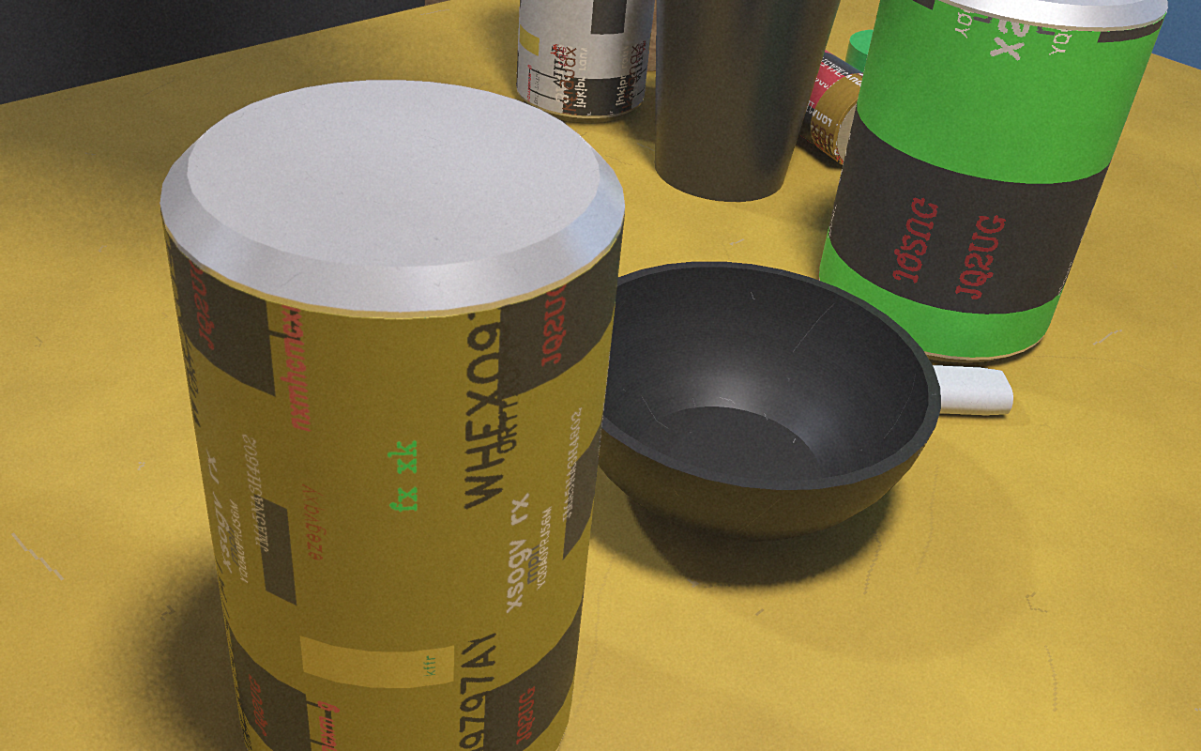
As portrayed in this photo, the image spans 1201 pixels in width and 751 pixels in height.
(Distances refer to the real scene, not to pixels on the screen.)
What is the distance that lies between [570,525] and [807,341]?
14.8 cm

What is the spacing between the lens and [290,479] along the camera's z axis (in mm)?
164

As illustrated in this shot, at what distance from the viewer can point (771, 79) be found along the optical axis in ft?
1.305

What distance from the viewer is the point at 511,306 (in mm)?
151

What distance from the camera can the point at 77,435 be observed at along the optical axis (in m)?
0.299

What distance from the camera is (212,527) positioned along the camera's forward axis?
0.190 metres

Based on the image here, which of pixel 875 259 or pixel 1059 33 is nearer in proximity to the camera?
pixel 1059 33

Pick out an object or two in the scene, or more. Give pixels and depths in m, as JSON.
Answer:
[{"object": "can", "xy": [397, 406], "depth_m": 0.155}]

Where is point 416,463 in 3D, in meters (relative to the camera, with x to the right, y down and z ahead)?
(-0.025, 0.012, 0.161)

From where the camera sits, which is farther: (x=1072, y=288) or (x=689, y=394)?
(x=1072, y=288)

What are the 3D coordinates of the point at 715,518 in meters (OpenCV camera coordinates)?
(0.025, 0.031, 0.259)

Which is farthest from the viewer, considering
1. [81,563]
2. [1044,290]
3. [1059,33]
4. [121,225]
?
[121,225]

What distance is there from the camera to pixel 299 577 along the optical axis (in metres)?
0.176

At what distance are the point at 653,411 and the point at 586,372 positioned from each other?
14.6cm

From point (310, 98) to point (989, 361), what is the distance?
244 mm

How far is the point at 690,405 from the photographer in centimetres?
32.2

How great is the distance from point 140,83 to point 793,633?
13.81 inches

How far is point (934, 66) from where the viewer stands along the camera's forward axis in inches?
12.21
